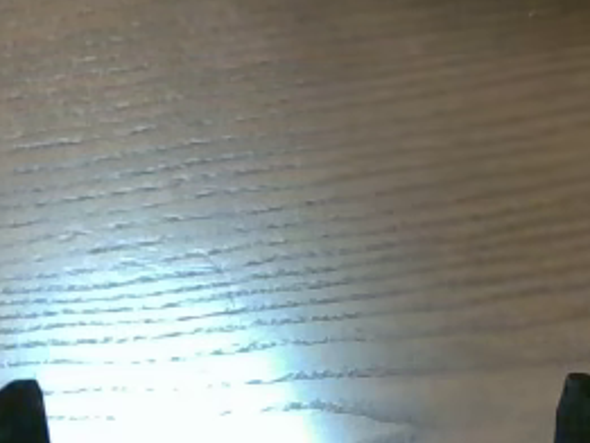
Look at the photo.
Tell me the distance from the camera to the spot at (310, 161). Reply in plain English. The spot at (310, 161) is at a depth of 0.215 meters.
Along the viewing direction, how far away is the spot at (132, 91)? Reply in plain English. The spot at (132, 91) appears at a camera distance of 0.210 meters.
Depth to the spot at (111, 331), please. Reply in plain English. Relative to the camera, the spot at (111, 331) sits at a depth of 0.225 meters.
